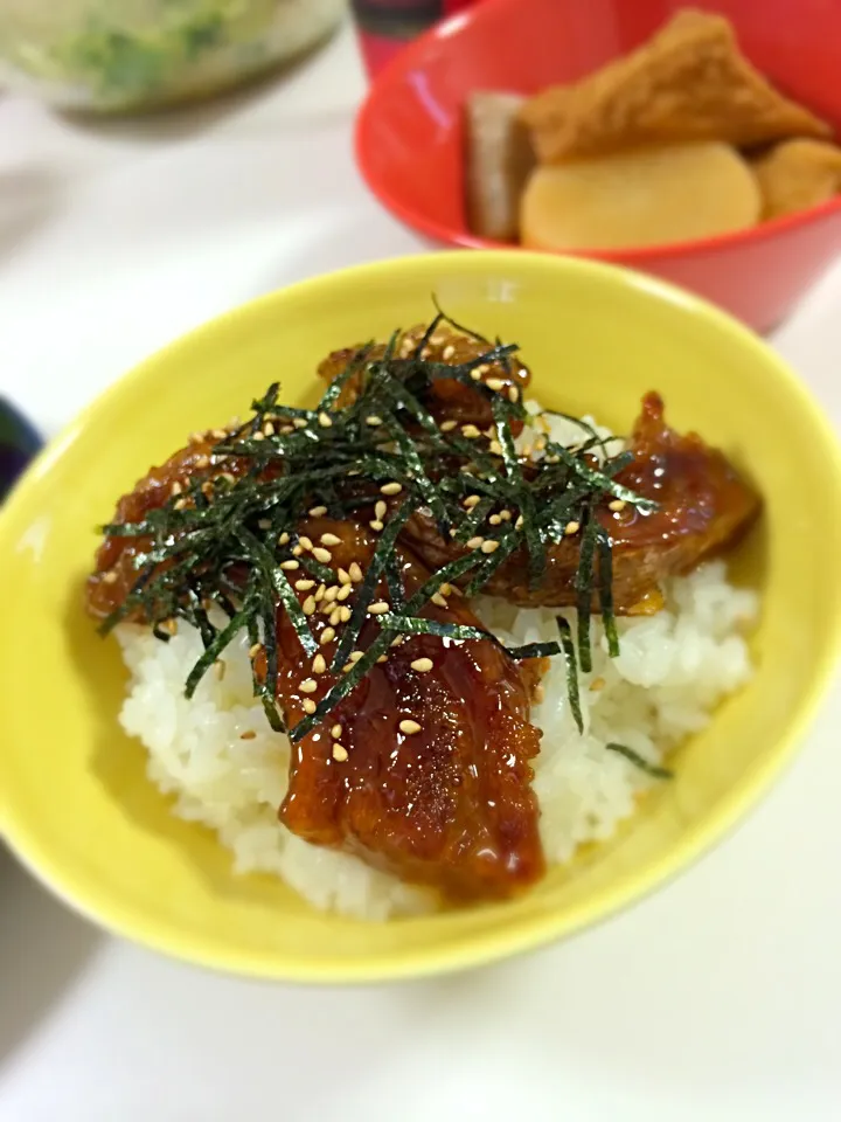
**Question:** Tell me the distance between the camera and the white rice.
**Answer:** I'd say 0.257 metres.

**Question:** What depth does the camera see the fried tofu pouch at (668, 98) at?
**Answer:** The depth is 0.348 metres.

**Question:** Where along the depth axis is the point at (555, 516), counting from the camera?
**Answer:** Maybe 0.260 metres.

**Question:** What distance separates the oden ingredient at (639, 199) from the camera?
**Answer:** That's 0.341 metres.

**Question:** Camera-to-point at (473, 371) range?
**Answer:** It's 0.277 metres away.

